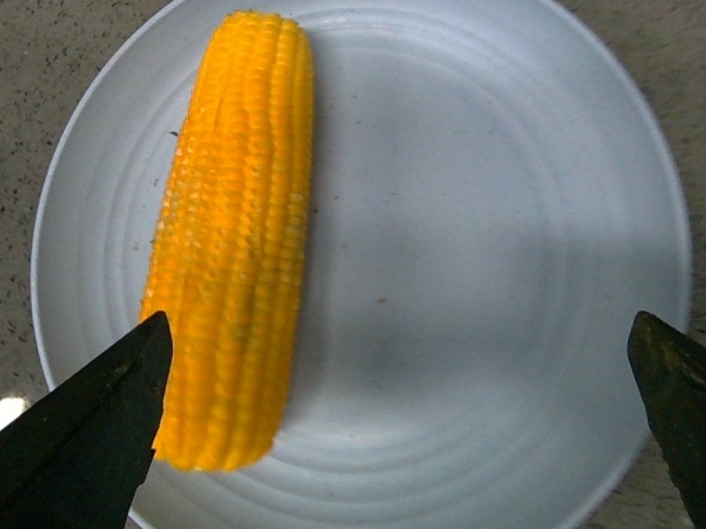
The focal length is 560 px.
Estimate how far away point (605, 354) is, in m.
0.178
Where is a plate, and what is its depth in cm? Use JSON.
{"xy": [500, 216], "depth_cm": 20.1}
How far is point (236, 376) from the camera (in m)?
0.165
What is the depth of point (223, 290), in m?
0.168
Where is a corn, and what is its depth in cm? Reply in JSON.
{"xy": [230, 233], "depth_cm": 17.3}
